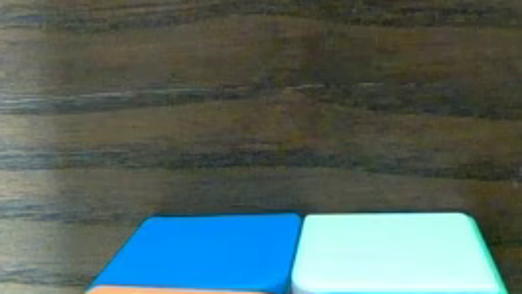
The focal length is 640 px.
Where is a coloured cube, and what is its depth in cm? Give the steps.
Pixel: (414, 253)
Edge pixels: (295, 258), (486, 254)
Size in pixels = sqrt((486 - 295)^2 + (258 - 254)^2) = 191 px
True size: about 2.4 cm
Distance = focal length * true size / size in pixels = 640 * 2.4 / 191 = 8.0 cm
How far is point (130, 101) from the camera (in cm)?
9.6
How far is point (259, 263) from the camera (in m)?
0.081
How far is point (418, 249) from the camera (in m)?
0.082
